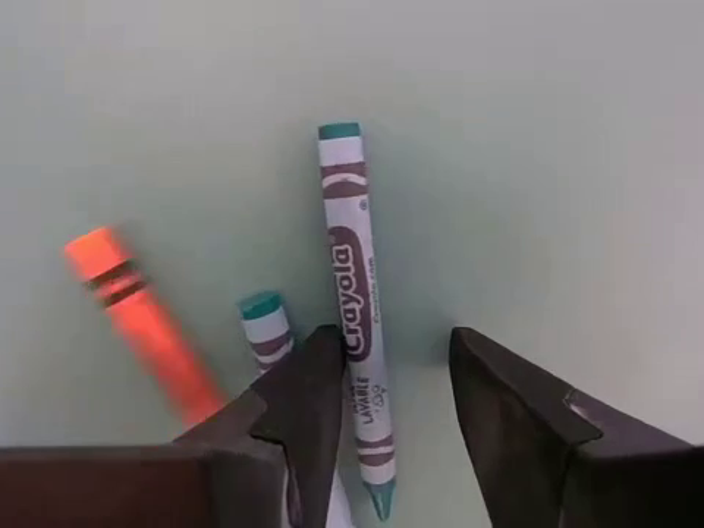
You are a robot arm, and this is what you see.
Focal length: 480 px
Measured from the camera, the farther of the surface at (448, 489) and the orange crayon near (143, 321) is the surface at (448, 489).
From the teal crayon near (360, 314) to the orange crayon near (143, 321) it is 2 in.
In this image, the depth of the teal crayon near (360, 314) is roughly 4 in.
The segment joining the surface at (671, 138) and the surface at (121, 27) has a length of 4 in.
